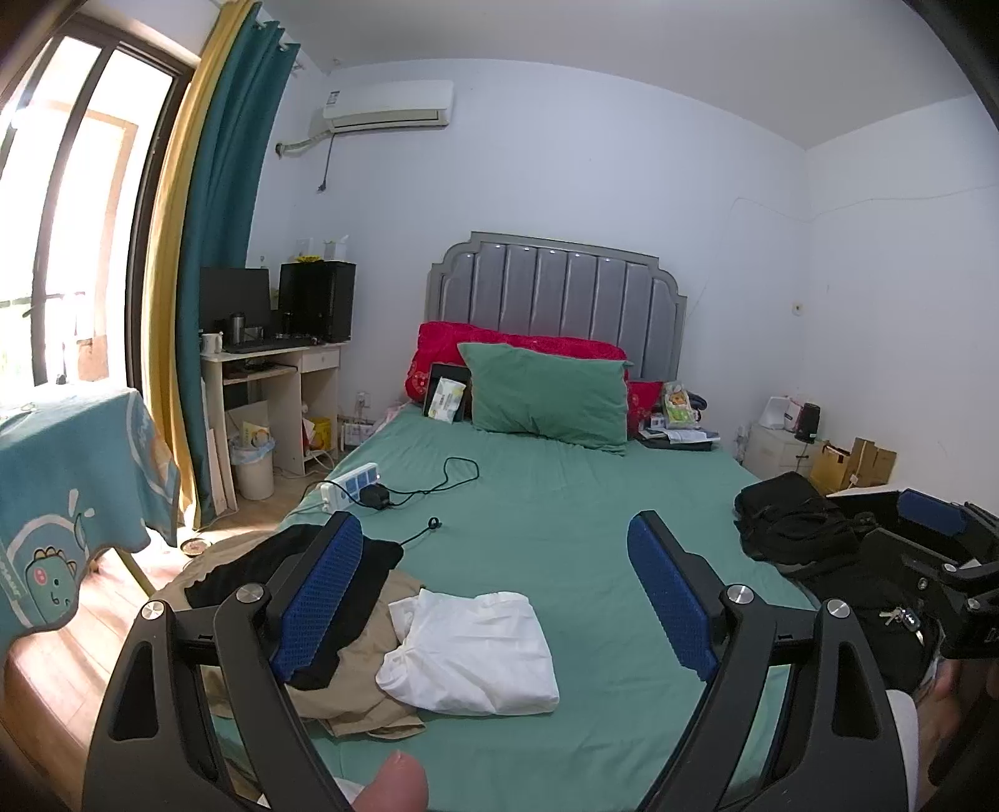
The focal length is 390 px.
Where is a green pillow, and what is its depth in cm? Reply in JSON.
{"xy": [522, 390], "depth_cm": 148.9}
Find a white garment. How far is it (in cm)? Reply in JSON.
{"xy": [469, 655], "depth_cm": 42.0}
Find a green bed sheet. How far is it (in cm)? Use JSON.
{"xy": [539, 528], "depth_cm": 85.4}
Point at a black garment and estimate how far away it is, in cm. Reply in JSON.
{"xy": [255, 568], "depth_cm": 45.1}
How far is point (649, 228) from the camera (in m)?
1.915
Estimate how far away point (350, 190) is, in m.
1.914
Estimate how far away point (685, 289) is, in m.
1.986
